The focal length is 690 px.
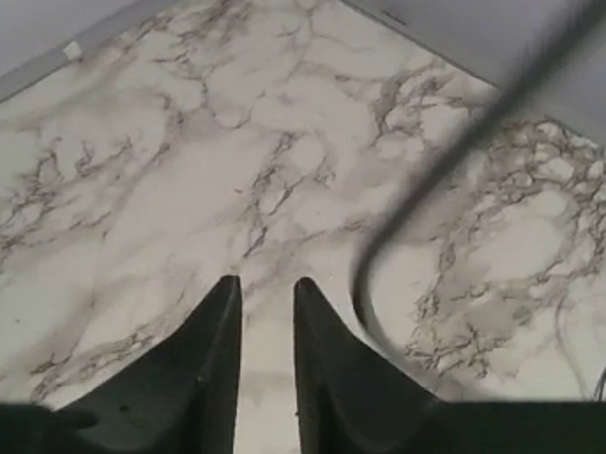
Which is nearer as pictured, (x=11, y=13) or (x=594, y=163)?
(x=11, y=13)

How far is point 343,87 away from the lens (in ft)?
1.914

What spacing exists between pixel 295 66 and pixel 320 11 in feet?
0.287

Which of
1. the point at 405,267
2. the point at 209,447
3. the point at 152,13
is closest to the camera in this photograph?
the point at 209,447

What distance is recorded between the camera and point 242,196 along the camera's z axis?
0.494 meters

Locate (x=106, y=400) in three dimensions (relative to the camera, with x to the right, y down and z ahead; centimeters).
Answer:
(-2.4, 2.1, 8.3)

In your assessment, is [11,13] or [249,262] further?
[11,13]

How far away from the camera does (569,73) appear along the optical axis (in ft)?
2.160

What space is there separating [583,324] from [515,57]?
0.312 metres

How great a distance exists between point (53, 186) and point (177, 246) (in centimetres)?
9.8

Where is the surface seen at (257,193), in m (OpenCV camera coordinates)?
(-0.033, -0.024, 0.497)

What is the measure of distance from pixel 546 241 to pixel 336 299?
17.2cm

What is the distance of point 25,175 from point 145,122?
0.323 feet

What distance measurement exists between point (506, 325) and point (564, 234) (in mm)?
104

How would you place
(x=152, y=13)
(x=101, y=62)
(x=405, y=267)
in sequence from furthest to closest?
(x=152, y=13), (x=101, y=62), (x=405, y=267)

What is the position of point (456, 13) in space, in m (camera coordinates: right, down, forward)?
(0.153, -0.214, 0.690)

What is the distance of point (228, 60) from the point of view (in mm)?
580

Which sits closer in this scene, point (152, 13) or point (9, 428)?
point (9, 428)

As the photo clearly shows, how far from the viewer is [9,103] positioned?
512 mm

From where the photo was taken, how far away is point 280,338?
0.431 metres

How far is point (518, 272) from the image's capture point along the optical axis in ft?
1.615

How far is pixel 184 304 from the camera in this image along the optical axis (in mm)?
433

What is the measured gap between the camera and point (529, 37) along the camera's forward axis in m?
0.661
